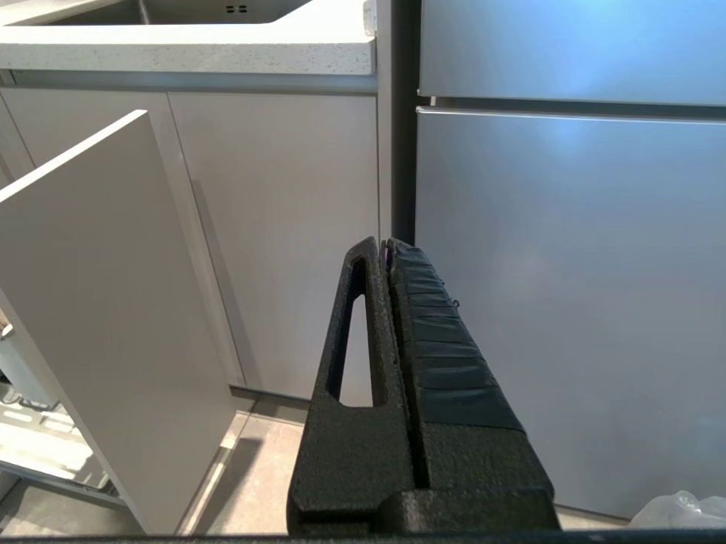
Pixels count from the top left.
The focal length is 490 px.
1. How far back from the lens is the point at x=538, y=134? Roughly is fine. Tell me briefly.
Approximately 0.50 meters.
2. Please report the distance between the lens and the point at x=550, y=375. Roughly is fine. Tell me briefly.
0.69 meters.
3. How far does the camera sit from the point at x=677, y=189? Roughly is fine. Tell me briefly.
Depth: 0.50 meters.
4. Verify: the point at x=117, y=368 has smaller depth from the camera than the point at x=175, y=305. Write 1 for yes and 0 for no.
1
